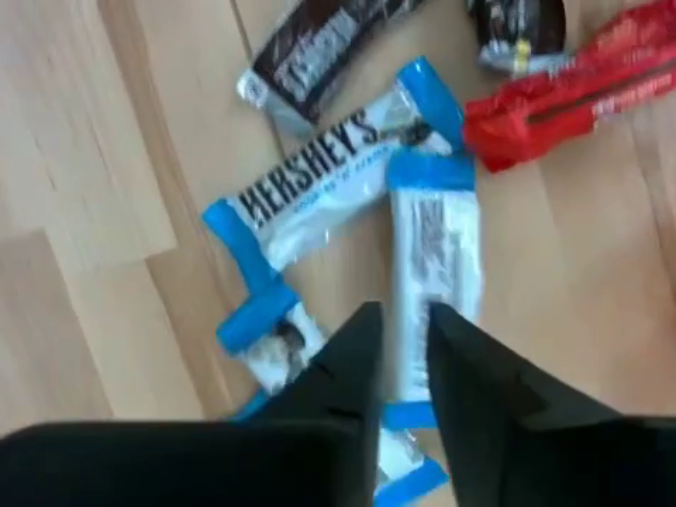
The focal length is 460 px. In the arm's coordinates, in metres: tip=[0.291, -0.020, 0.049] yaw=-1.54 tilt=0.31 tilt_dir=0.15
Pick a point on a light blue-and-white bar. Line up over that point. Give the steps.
Light blue-and-white bar: at (424, 288)
Where the gripper would land: (408, 300)
Offset right in the picture ≈ 0.005 m
Offset up in the picture ≈ 0.004 m
Picture right, in the arm's axes = (cos(yaw), sin(yaw)) = (cos(-1.54), sin(-1.54)) = (0.031, -1.000)
Picture up, in the arm's axes = (-sin(yaw), cos(yaw)) = (1.000, 0.031)
Move = offset right × picture right + offset up × picture up = 0.005 × (0.031, -1.000) + 0.004 × (1.000, 0.031) = (0.004, -0.005) m
Target = tip + move = (0.291, -0.020) + (0.004, -0.005) = (0.295, -0.025) m
Distance to move = √(0.004² + (-0.005)²) = 0.006 m
Already lined up (within 0.02 m)? 0.006 < 0.02, so yes
